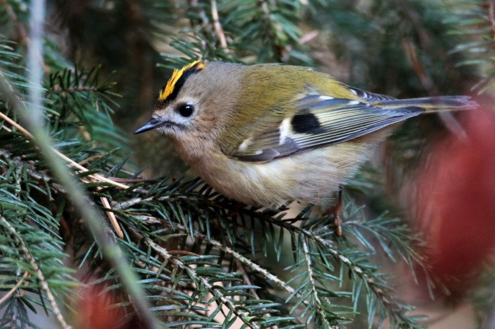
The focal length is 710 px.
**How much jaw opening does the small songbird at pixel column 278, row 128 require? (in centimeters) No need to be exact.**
3

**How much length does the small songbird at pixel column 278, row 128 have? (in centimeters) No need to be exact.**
8

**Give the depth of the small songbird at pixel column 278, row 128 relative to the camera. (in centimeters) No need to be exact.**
18

